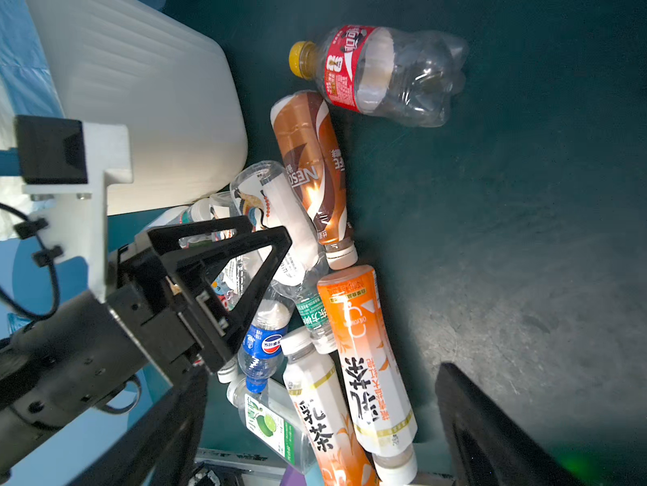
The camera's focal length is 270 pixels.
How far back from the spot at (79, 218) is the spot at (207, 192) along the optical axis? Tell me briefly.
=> Roughly 25.1 cm.
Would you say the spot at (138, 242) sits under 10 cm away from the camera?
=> no
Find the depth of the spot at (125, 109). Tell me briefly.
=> About 23.8 cm from the camera.
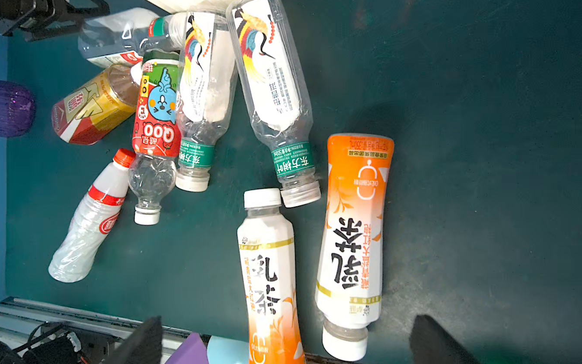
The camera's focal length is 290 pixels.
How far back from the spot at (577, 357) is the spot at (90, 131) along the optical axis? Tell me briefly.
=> Roughly 18.7 cm.
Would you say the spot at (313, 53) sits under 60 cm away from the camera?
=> yes
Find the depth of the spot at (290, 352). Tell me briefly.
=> About 29.4 cm from the camera.
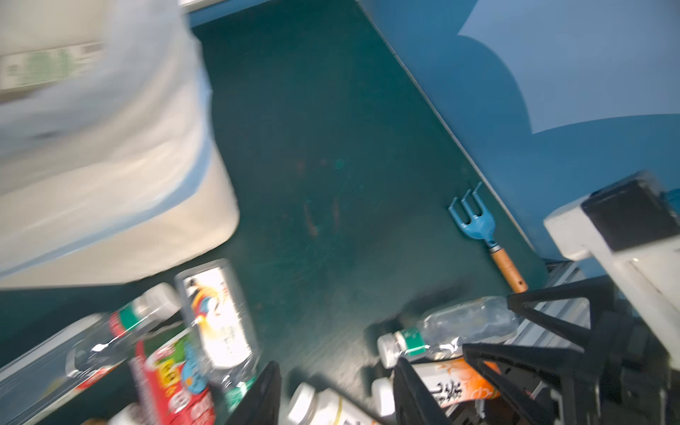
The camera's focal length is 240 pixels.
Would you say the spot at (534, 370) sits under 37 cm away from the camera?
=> yes
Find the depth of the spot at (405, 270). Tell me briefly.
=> About 40.2 cm from the camera.
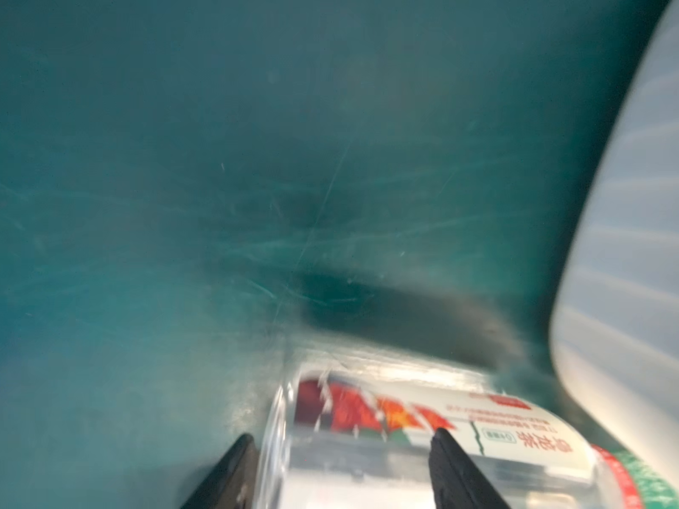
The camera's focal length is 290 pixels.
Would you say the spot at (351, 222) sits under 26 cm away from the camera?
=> yes
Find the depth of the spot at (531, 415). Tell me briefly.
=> About 12.0 cm from the camera.
